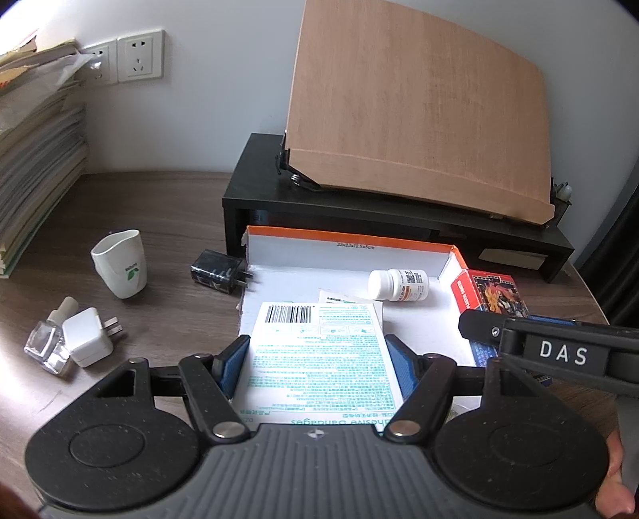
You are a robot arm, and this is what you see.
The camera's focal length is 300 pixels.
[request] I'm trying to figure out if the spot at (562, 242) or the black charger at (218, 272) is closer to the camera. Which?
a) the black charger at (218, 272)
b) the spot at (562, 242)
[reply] a) the black charger at (218, 272)
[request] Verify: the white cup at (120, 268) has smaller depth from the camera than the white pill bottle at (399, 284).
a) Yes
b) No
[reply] a) Yes
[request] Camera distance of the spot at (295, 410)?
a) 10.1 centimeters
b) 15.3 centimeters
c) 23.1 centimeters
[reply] a) 10.1 centimeters
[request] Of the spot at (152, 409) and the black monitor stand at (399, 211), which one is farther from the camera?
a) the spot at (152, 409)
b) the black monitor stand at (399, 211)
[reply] b) the black monitor stand at (399, 211)
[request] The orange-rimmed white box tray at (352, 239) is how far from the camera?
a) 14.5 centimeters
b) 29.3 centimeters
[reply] b) 29.3 centimeters
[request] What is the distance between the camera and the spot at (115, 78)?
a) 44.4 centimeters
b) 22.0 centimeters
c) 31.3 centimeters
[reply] c) 31.3 centimeters
